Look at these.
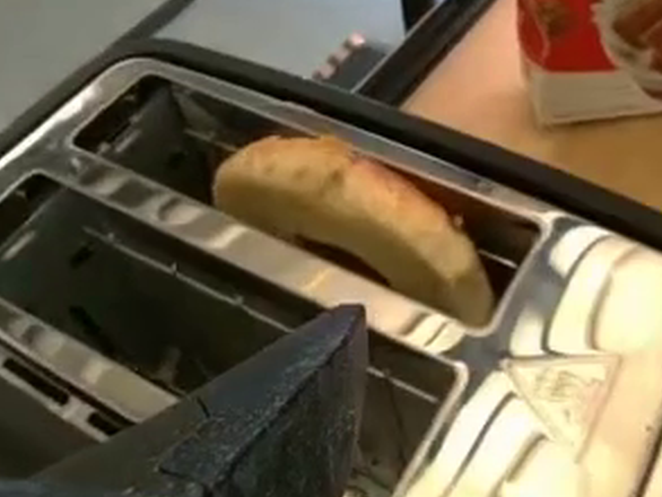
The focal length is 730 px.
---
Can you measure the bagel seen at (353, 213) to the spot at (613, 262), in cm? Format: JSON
{"answer_cm": 6.9}

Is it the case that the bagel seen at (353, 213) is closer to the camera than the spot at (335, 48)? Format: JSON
{"answer": true}

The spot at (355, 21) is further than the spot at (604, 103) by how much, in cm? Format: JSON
{"answer_cm": 148.8}

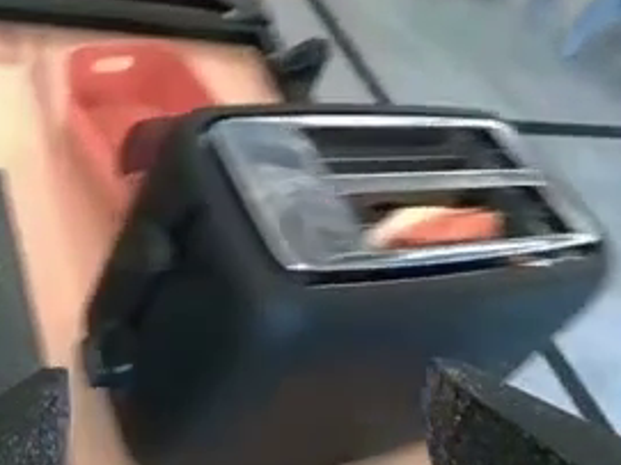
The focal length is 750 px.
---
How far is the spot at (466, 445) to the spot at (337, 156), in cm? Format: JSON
{"answer_cm": 27.9}

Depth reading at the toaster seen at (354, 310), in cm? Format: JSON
{"answer_cm": 31.2}

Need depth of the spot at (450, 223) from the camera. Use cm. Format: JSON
{"answer_cm": 35.7}

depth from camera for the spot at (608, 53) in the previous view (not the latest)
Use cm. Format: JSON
{"answer_cm": 38.4}

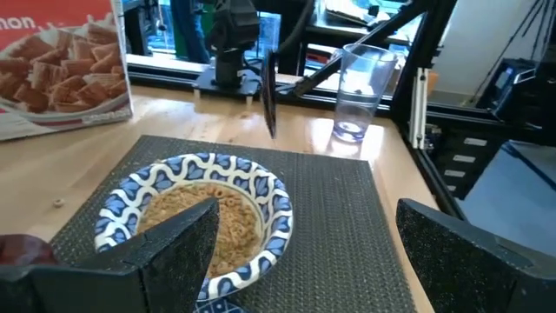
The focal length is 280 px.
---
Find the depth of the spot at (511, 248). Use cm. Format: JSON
{"answer_cm": 6.7}

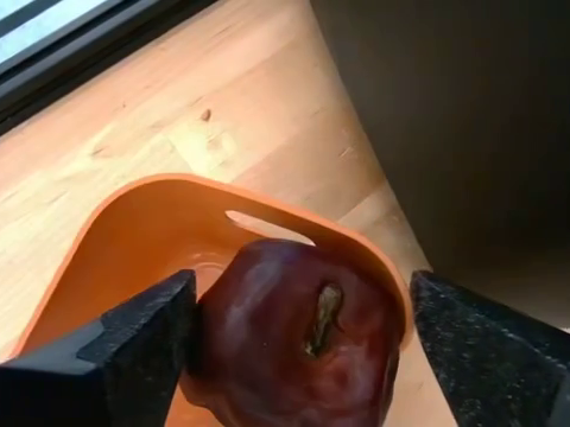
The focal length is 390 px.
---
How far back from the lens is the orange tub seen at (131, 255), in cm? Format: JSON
{"answer_cm": 14.2}

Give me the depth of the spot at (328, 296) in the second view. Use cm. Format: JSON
{"answer_cm": 30.7}

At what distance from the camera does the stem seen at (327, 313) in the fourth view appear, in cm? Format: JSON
{"answer_cm": 9.6}

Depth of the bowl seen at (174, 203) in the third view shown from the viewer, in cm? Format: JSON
{"answer_cm": 29.8}

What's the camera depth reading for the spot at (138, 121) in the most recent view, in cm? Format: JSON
{"answer_cm": 19.9}

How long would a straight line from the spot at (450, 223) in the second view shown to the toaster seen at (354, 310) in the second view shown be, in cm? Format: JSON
{"answer_cm": 7.3}

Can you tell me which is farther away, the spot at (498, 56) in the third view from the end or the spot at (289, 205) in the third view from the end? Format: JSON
{"answer": "spot at (498, 56) in the third view from the end"}

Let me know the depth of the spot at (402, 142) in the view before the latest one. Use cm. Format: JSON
{"answer_cm": 52.8}

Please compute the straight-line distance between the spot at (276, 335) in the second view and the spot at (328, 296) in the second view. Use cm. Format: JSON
{"answer_cm": 2.6}

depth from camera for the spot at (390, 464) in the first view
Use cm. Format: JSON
{"answer_cm": 16.7}

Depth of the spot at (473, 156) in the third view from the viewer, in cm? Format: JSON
{"answer_cm": 61.9}

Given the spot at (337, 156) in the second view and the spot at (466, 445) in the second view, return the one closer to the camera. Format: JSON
{"answer": "spot at (466, 445) in the second view"}

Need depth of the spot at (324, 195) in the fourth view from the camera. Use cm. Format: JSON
{"answer_cm": 18.6}

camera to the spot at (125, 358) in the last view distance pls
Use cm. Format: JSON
{"answer_cm": 6.4}

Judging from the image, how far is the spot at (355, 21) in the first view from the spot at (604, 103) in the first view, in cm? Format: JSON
{"answer_cm": 157.5}

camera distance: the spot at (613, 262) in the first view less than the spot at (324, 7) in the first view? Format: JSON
{"answer": true}

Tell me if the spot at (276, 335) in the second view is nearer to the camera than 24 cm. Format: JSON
{"answer": false}

